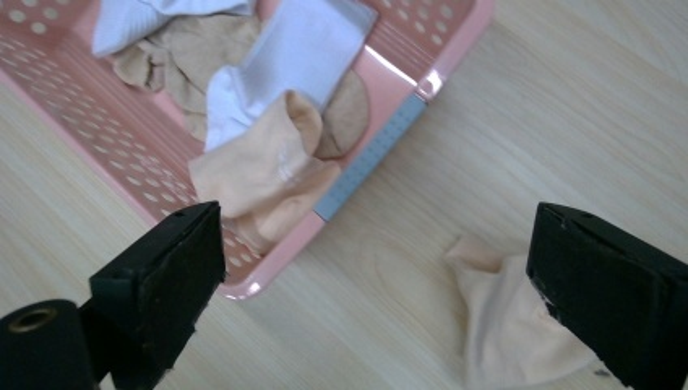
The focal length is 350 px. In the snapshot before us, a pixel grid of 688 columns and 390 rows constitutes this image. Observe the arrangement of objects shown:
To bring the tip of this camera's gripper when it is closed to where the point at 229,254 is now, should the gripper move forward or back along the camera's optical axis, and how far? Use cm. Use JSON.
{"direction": "forward", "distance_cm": 10.2}

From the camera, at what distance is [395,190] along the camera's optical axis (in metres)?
0.258

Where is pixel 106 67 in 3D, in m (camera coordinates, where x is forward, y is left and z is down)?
(0.289, 0.196, -0.105)

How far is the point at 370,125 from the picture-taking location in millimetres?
258

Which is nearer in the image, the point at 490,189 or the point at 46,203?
the point at 490,189

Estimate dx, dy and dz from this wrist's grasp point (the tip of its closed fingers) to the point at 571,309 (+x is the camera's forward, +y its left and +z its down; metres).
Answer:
(-0.034, -0.042, 0.019)

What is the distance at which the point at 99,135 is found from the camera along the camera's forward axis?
0.750 ft

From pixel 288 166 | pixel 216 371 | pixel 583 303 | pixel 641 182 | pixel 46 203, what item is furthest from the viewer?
pixel 46 203

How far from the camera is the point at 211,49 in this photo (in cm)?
25.6

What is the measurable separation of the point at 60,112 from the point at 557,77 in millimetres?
329

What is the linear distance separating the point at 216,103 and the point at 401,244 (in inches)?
6.62

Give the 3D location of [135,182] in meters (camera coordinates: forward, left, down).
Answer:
(0.210, 0.124, -0.007)

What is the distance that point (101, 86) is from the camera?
28.9cm

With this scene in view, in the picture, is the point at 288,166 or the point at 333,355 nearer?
the point at 288,166

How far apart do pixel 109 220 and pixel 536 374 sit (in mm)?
340

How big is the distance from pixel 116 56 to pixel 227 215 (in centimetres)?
17.0

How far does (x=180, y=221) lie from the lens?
0.079 m

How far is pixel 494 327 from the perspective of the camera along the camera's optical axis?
0.243 m

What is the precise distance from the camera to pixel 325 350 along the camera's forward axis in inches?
10.14

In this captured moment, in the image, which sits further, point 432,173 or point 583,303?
point 432,173

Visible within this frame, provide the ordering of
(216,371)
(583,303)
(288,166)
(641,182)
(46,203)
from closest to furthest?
1. (583,303)
2. (288,166)
3. (641,182)
4. (216,371)
5. (46,203)

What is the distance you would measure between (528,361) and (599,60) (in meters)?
0.215

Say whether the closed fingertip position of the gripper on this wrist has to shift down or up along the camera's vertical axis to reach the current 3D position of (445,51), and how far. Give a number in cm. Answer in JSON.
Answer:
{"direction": "up", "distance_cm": 7.8}

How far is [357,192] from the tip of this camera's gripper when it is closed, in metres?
0.149

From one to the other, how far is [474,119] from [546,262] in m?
0.187

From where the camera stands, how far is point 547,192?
245mm

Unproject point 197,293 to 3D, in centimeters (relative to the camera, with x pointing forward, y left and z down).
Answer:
(7.9, 3.3, 2.2)
